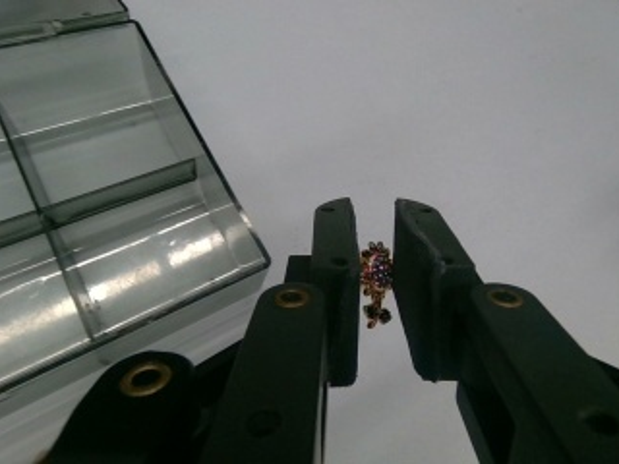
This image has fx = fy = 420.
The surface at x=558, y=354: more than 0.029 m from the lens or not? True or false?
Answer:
true
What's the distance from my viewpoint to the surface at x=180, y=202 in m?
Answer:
0.195
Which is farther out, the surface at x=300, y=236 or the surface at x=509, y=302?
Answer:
surface at x=300, y=236
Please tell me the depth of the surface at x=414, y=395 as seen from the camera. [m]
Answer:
0.181
